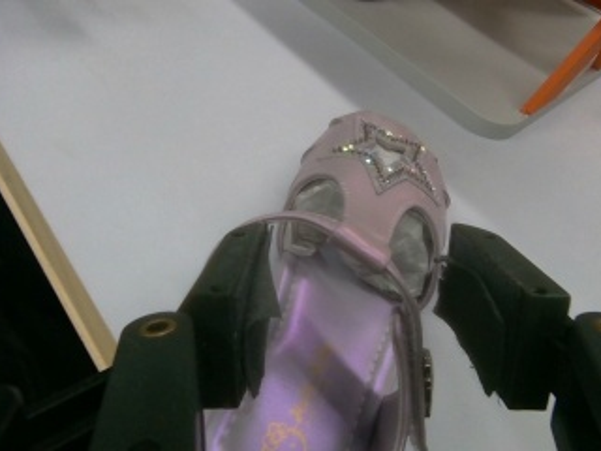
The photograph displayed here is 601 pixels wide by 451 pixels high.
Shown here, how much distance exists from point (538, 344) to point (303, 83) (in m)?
0.217

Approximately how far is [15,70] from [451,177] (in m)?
0.243

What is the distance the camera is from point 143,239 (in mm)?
177

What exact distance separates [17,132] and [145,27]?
11.0 cm

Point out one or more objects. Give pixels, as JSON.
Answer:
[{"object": "glittering star", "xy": [384, 149]}]

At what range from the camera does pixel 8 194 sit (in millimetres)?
182

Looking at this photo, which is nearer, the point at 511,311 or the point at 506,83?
the point at 511,311

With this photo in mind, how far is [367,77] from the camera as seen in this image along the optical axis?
0.879ft

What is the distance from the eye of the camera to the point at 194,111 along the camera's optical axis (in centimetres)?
22.6

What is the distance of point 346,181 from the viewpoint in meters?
0.128

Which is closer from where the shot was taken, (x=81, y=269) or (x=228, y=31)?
(x=81, y=269)

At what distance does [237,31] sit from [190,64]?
5.0cm

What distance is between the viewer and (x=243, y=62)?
0.843ft

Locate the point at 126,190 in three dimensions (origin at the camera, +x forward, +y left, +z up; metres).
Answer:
(0.190, 0.079, 0.016)

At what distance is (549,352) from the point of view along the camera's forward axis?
7.1 centimetres

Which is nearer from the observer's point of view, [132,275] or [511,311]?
[511,311]

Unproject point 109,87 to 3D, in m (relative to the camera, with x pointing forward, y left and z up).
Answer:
(0.228, 0.104, 0.076)

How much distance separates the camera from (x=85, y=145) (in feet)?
0.662
